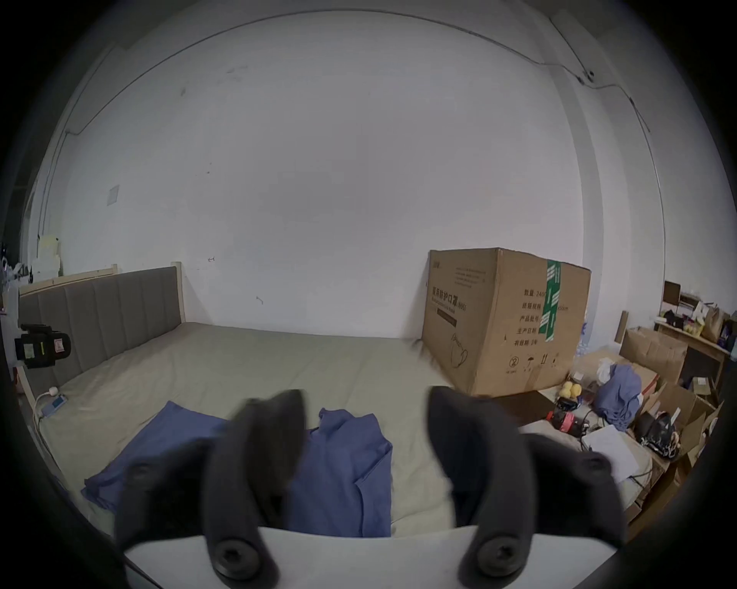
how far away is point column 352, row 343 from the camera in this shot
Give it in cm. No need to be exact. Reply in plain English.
In camera coordinates, point column 352, row 343 has a depth of 106cm.

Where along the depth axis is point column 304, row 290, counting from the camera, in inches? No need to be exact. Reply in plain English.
The z-distance from the camera to point column 304, row 290 is 44in.

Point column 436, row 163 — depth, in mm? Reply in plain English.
Seen from the camera, point column 436, row 163 lies at a depth of 1047mm.

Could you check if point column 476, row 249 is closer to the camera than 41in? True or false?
true

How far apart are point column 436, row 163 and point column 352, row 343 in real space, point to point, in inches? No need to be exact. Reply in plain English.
The estimated distance from point column 352, row 343 to point column 436, row 163 is 43in.

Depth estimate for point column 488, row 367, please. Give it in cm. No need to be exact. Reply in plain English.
Point column 488, row 367 has a depth from the camera of 60cm.

